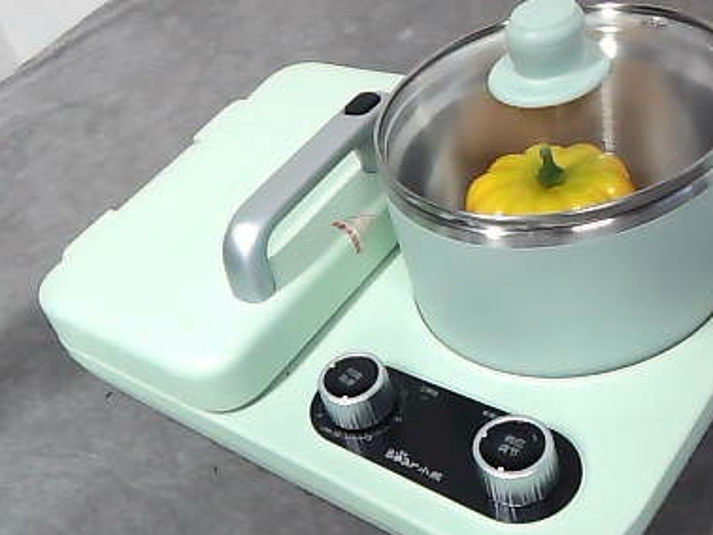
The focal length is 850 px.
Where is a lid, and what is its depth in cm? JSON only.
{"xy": [646, 81], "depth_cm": 38.5}
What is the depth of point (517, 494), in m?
0.344
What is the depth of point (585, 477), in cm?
35.1
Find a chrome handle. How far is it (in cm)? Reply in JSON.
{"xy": [348, 132], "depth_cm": 43.5}
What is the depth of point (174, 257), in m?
0.472
